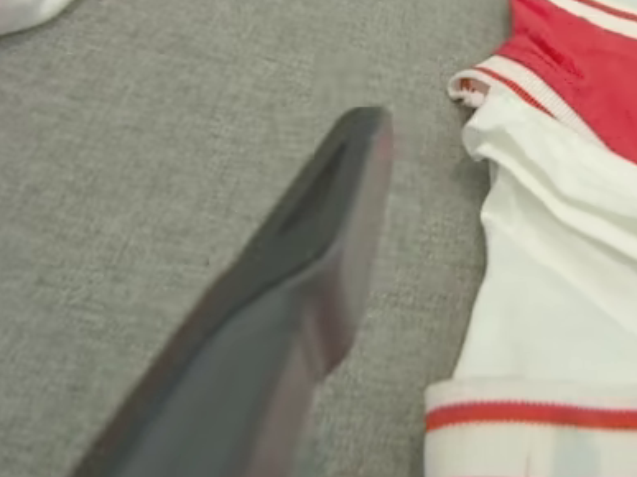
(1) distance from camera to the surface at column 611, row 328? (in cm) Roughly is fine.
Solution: The camera sees the surface at column 611, row 328 at a depth of 17 cm.
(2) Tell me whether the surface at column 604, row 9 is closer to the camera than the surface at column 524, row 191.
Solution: Nope
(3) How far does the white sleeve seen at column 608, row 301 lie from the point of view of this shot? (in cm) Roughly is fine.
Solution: The depth at the white sleeve seen at column 608, row 301 is 17 cm.
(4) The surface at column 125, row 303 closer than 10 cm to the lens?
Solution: Nope
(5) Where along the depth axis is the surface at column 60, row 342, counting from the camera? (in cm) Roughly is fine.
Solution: The depth at the surface at column 60, row 342 is 17 cm.
